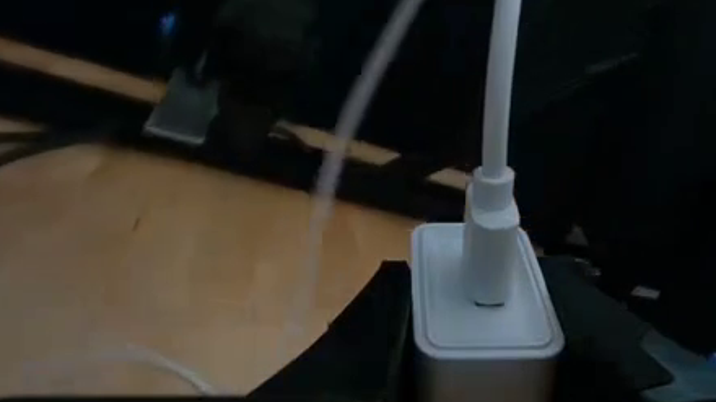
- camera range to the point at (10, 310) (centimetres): 28.6
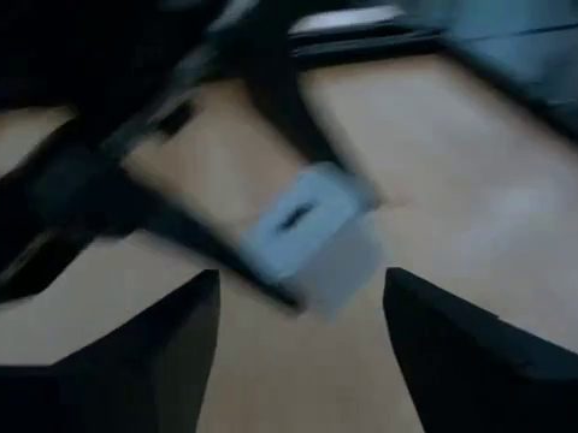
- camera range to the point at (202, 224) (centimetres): 12.4
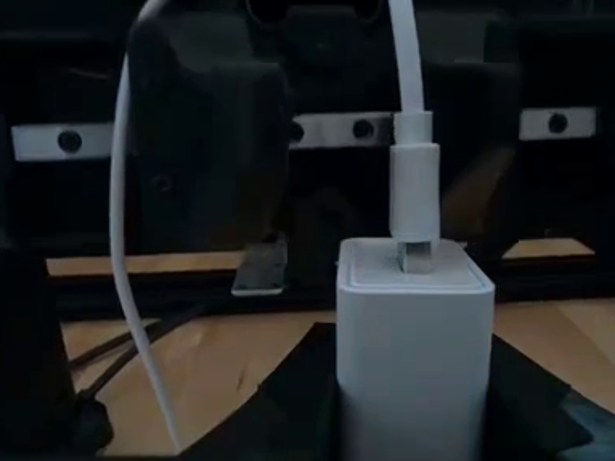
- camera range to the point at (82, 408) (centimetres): 33.9
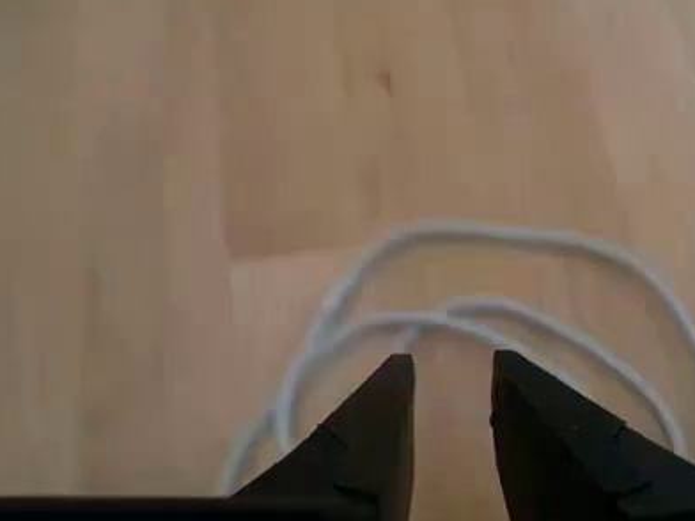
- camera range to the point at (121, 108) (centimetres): 19.0
